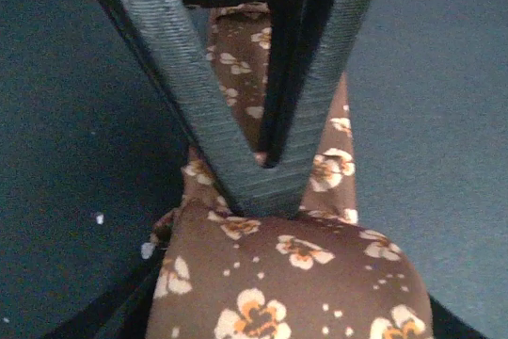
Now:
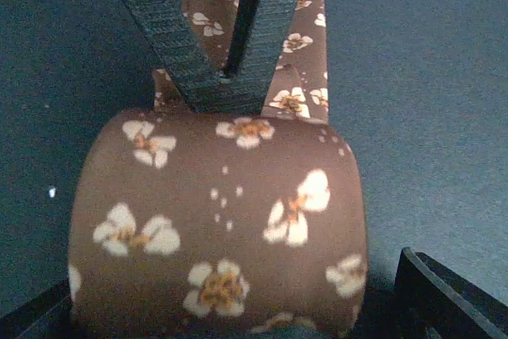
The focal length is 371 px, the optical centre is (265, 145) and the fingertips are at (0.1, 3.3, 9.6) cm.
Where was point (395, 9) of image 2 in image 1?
[407, 56]
